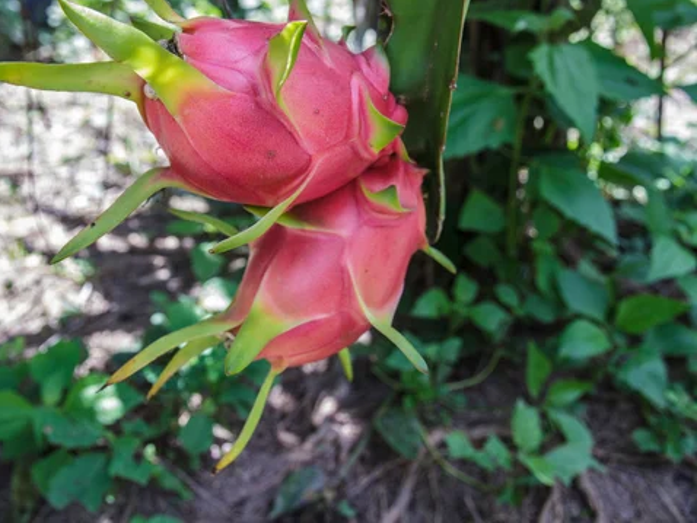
the pink dragon fruit @ (315, 283) grasp width - 0.089 metres.
physical length of the pink dragon fruit @ (315, 283) - 0.149 metres.
camera-to-pointed green bract @ (66, 77) distance - 0.441 metres.
